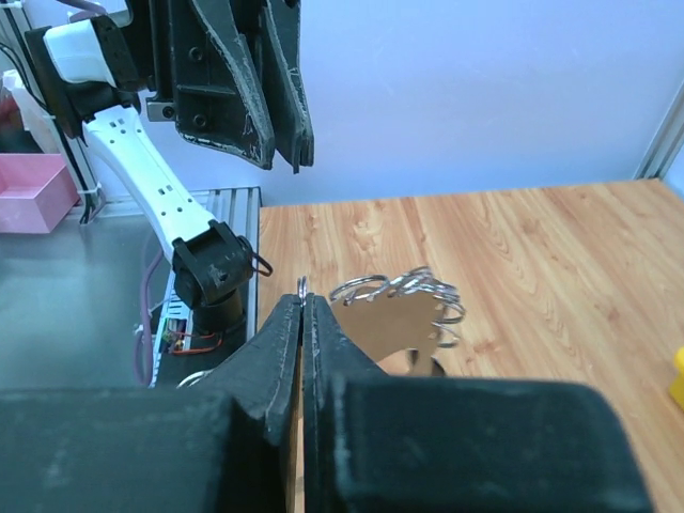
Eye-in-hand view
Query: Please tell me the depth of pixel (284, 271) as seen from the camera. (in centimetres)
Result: roughly 67 centimetres
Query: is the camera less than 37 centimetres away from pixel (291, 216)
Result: no
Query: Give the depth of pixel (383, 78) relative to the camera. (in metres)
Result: roughly 0.72 metres
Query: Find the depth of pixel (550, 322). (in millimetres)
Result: roughly 613 millimetres
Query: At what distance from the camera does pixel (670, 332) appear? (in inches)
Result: roughly 24 inches
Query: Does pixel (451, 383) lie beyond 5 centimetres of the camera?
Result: no
